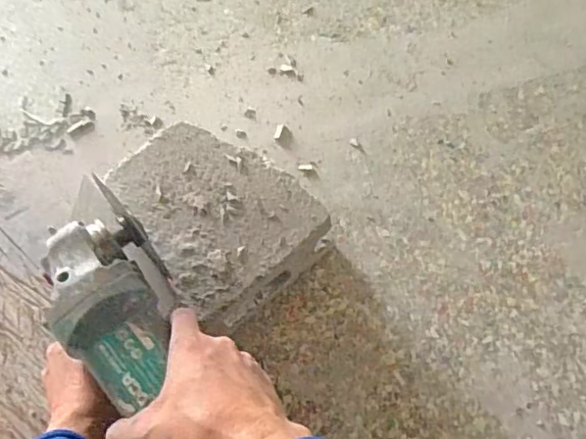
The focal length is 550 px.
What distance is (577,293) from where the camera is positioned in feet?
1.93

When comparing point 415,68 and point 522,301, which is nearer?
point 522,301

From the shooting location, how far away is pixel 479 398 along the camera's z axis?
54.9cm

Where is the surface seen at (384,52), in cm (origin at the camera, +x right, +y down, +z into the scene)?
(11.9, -21.7, 71.4)

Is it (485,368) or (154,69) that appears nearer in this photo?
(485,368)

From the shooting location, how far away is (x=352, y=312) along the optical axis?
587 millimetres

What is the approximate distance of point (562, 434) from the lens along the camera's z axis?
53.3cm

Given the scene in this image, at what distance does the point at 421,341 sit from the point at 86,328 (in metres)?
0.34

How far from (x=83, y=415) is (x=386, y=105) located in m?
0.49

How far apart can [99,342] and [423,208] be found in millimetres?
392

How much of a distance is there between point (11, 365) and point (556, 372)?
21.65 inches

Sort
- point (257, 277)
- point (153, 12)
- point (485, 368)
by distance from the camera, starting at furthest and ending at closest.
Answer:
point (153, 12)
point (485, 368)
point (257, 277)

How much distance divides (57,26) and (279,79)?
0.32m

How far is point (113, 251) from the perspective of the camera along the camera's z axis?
41.5 centimetres

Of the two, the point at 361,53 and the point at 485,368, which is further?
the point at 361,53

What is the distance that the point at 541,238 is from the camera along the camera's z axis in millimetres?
612

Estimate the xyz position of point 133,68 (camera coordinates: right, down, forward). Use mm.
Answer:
(-210, -199, 723)

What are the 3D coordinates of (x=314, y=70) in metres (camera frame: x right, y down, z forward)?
(0.027, -0.193, 0.711)

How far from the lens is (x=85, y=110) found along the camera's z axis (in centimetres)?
69.7

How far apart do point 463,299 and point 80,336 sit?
0.39 meters

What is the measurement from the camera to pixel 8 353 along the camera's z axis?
1.830ft

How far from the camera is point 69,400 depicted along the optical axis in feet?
1.32

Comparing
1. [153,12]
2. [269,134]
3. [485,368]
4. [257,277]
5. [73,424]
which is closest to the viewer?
[73,424]
